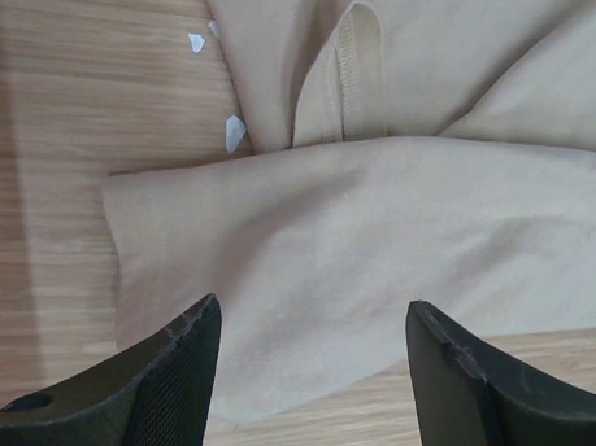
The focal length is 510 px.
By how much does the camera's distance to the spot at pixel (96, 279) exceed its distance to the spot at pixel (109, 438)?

About 16.6 cm

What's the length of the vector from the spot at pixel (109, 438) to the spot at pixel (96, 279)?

About 17.9 cm

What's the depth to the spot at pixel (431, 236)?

About 26.5 cm

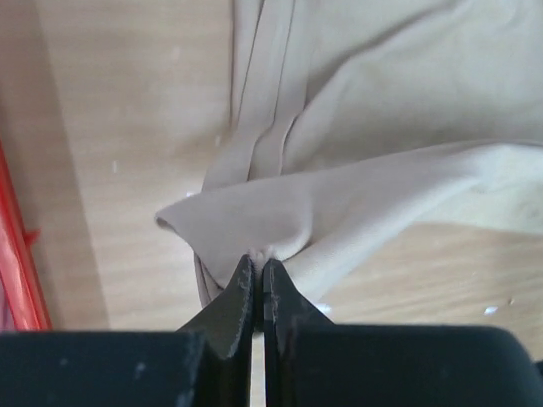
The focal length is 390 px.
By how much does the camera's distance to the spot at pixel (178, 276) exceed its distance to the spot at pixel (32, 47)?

About 6.9 cm

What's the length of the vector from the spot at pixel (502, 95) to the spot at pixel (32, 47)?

About 39.9 cm

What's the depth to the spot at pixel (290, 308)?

About 9.3 cm

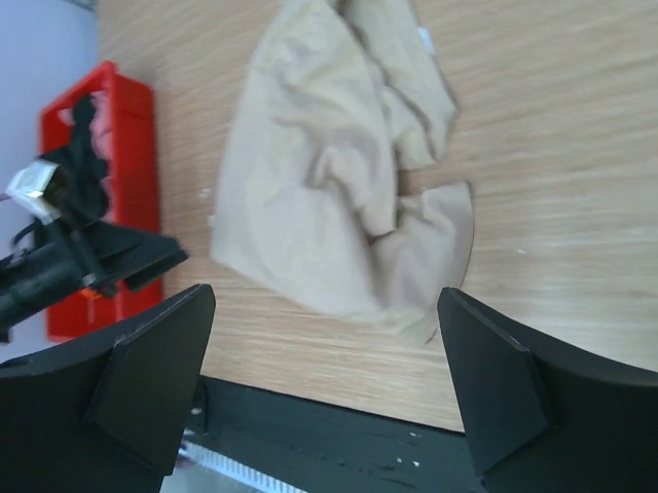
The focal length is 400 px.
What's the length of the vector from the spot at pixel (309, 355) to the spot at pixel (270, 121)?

About 28.7 cm

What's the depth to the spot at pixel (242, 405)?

About 52.9 cm

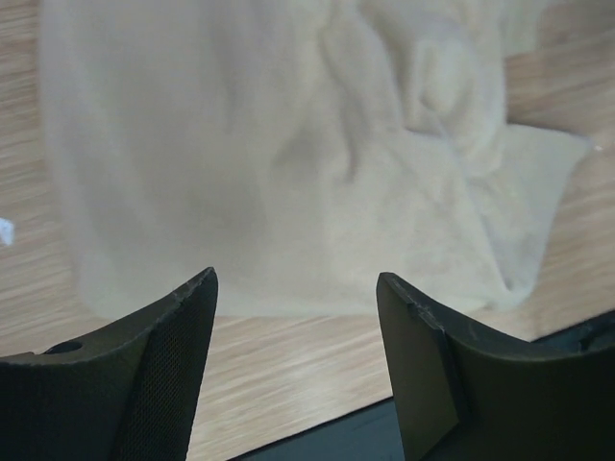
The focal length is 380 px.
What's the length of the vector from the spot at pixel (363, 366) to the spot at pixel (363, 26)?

About 24.1 cm

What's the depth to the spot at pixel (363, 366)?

About 30.0 cm

